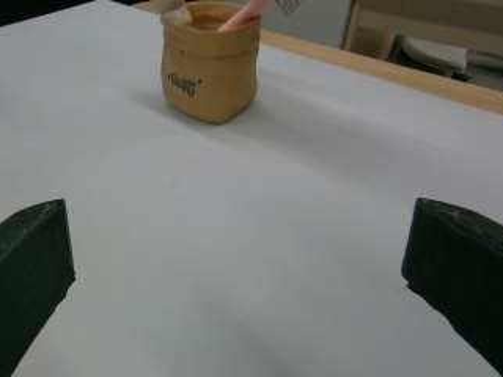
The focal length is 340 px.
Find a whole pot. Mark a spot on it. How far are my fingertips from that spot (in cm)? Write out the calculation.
Where the fingertips would meet: pixel (232, 208), depth ≈ 11.2 cm
Whole pot: pixel (211, 71), depth ≈ 25.7 cm
Ahead = object depth - fingertip depth = 25.7 - 11.2 = 14.5 cm
Right of the fingertips ≈ -0.4 cm
Down from the fingertips ≈ -9.4 cm
Distance = √(ahead² + right² + down²) = √(14.5² + (-0.4)² + (-9.4)²) = 17.3 cm
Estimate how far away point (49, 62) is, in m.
0.398
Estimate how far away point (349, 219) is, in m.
0.210
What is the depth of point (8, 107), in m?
0.323
